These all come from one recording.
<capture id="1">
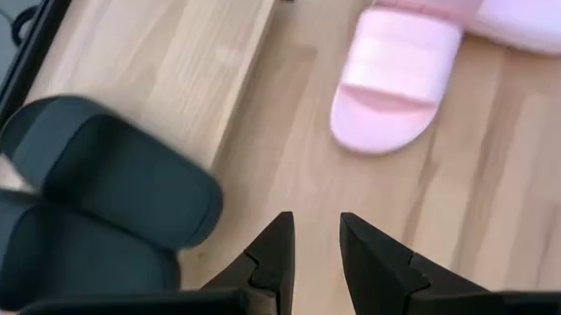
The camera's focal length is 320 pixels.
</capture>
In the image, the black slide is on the left.
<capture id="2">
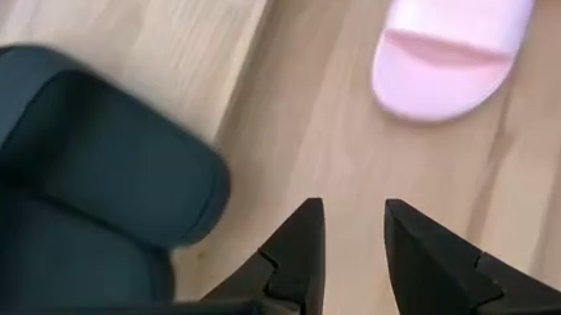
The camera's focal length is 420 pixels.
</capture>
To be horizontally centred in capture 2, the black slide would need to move right.
